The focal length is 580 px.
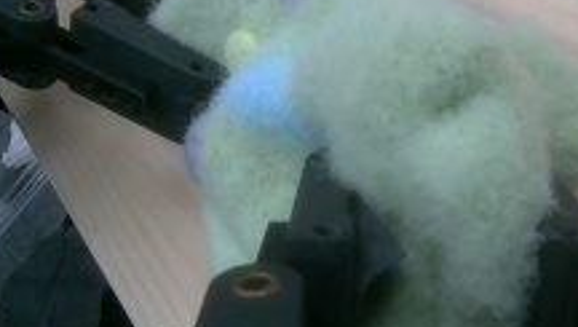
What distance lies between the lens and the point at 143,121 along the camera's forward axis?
0.147 meters

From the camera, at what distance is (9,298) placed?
32.9 centimetres

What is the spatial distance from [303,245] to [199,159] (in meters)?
0.041

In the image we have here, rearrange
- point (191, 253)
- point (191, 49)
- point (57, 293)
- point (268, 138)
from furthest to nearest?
point (57, 293), point (191, 253), point (191, 49), point (268, 138)

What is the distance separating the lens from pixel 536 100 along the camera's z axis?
0.264 ft

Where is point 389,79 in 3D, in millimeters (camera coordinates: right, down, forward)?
(14, -12, 79)

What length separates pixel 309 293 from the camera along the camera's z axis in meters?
0.073

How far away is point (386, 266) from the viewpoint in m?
0.081

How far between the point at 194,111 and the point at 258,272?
0.072 m

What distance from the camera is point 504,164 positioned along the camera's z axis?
73 mm

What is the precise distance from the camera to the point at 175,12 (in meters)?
0.125

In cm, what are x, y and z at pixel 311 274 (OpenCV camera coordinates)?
(0.3, 1.4, 7.2)

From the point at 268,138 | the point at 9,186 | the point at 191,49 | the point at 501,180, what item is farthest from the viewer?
the point at 9,186

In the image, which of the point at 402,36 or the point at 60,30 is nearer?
the point at 402,36

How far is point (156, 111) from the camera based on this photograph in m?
0.144

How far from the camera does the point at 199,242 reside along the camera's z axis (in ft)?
0.548

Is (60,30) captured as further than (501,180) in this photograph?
Yes

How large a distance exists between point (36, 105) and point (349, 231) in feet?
0.691

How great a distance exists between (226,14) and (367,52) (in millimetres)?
45

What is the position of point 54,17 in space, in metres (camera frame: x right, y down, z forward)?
(-0.050, -0.032, 0.133)

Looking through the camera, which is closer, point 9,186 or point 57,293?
point 57,293

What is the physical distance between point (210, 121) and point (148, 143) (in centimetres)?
10.1
